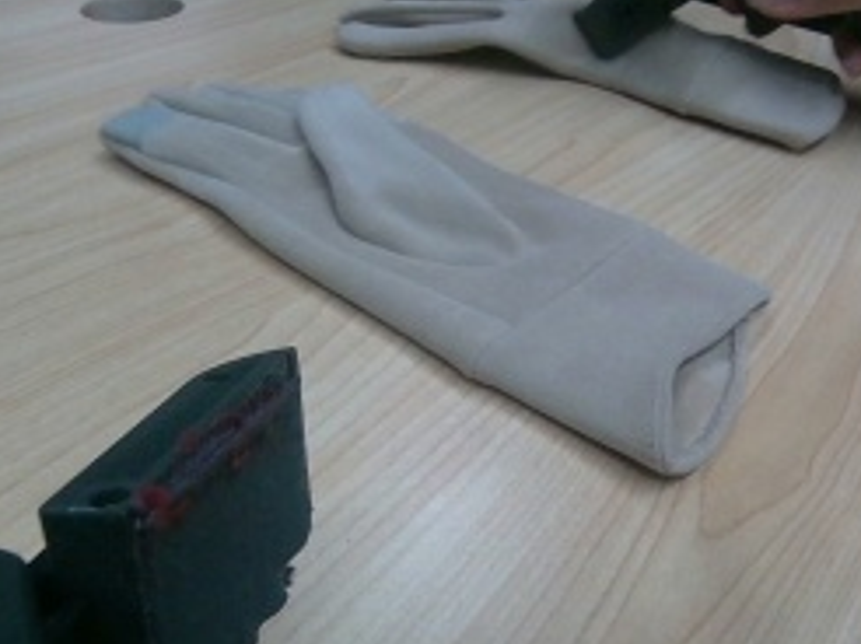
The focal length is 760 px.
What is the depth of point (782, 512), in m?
0.174
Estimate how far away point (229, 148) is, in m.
0.267
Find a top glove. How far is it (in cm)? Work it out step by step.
Position in the image: (701, 75)
Edges: (372, 6), (841, 107)
Size in the image = sqrt((841 - 372)**2 + (107 - 6)**2) = 480 px
Physical size ~ 22.7 cm
Distance from the camera = focal length * physical size / size in the image = 760 * 22.7 / 480 = 35.9 cm
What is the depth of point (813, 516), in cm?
17.4
